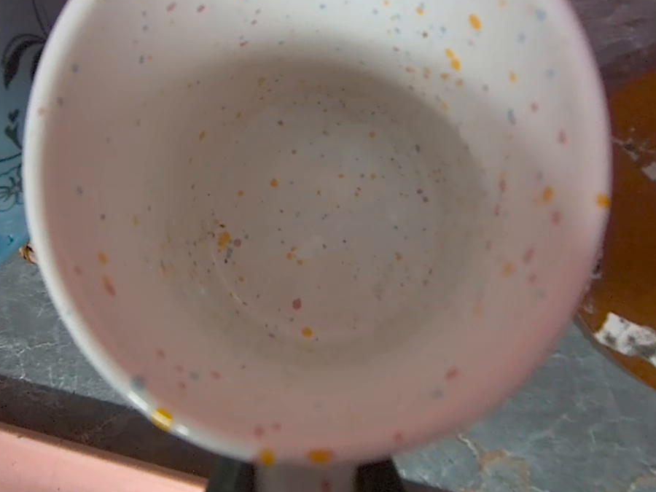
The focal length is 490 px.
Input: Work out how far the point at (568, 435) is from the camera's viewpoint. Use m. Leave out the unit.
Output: 0.183
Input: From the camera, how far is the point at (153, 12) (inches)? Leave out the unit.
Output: 3.1
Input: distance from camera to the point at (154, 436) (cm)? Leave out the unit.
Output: 19.8
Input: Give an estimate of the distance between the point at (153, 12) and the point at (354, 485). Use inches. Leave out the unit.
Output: 3.1
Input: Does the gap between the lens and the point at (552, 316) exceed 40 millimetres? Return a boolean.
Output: True
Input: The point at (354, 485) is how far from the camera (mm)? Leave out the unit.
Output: 81
